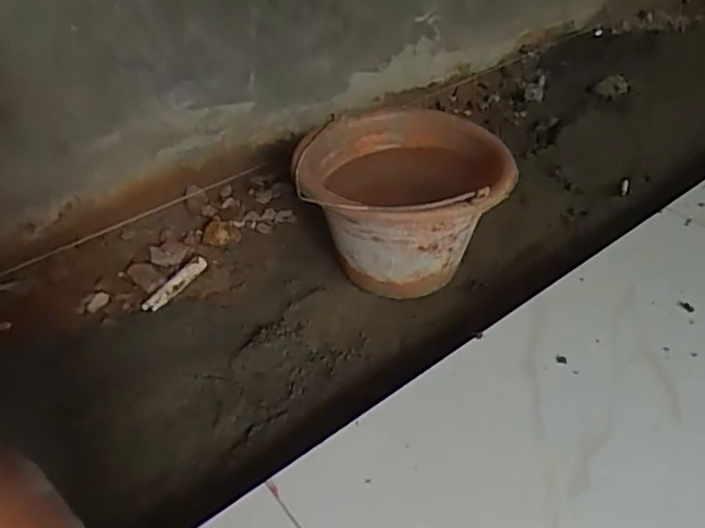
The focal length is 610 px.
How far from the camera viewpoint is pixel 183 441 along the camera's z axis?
62.4 centimetres

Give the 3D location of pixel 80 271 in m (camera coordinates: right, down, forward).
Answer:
(-0.369, 0.011, 0.872)

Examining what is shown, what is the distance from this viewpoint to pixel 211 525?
0.506 m

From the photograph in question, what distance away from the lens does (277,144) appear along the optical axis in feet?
3.344

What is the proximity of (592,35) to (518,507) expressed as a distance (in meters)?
1.073

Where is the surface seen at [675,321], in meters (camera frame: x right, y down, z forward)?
(0.333, 0.060, 0.597)

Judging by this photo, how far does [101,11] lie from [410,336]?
54.8 cm

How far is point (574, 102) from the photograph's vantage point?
110.6 cm

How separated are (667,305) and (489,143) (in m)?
0.285

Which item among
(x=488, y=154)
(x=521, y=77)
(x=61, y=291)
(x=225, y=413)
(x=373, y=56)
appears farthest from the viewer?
(x=521, y=77)

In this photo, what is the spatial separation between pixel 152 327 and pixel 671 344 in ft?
1.982

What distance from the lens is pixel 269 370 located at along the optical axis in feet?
2.317

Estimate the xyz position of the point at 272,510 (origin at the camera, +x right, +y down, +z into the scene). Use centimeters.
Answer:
(-6.5, 20.4, 50.9)

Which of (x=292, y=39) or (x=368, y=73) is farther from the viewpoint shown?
(x=368, y=73)

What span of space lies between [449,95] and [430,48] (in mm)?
91

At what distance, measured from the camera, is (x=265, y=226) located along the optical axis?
925 millimetres

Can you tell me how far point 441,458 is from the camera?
524mm

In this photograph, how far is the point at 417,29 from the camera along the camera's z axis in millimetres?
1047

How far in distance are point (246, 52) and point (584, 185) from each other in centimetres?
53.7

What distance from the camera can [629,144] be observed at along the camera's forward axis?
89.8 centimetres

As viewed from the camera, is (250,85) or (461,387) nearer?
(461,387)

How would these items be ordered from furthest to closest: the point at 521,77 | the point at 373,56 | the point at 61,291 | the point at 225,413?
the point at 521,77 > the point at 373,56 > the point at 61,291 > the point at 225,413

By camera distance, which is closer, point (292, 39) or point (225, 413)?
point (225, 413)
